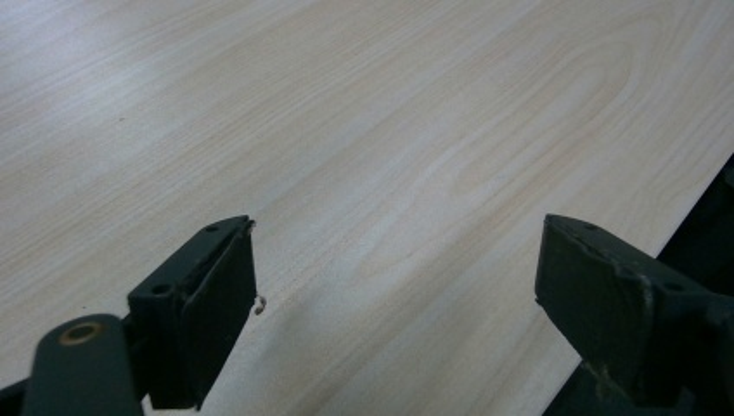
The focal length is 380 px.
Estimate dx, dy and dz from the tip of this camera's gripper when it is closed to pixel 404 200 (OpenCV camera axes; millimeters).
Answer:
(3, -9, 21)

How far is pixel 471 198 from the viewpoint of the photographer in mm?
134

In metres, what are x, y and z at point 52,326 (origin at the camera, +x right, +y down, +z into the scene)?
(-0.093, 0.036, 0.111)

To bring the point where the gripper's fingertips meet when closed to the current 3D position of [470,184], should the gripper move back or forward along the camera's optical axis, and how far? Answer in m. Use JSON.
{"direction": "forward", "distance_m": 0.024}

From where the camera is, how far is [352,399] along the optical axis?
0.337ft

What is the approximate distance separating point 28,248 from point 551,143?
19.0 cm

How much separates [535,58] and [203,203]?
0.504 ft

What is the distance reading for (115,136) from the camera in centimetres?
14.5

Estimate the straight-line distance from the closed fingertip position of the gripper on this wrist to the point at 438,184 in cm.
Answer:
3.2

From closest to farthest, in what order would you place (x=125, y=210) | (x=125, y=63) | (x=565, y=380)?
(x=565, y=380), (x=125, y=210), (x=125, y=63)

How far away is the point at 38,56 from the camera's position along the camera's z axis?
166 mm

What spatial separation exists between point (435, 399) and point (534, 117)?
0.114 m

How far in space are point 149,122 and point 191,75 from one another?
28 millimetres

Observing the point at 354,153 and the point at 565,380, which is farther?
the point at 354,153

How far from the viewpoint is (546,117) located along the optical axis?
6.00 inches

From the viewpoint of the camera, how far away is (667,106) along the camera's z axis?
157 mm

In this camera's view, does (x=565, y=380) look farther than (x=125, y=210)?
No

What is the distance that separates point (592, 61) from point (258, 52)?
0.151 m

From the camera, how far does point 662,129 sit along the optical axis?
0.495 ft

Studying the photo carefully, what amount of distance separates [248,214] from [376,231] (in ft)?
0.146

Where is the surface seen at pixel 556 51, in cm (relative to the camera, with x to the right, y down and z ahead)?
(8.8, -7.1, 17.0)

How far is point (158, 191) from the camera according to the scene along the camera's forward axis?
5.26 inches

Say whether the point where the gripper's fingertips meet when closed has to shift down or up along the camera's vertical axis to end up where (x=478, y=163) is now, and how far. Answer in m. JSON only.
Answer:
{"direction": "up", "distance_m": 0.023}

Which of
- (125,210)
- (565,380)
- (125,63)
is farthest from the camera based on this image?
(125,63)

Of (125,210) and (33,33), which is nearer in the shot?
(125,210)

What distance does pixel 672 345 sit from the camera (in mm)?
60

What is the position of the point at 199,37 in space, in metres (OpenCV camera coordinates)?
(-0.077, -0.079, 0.173)
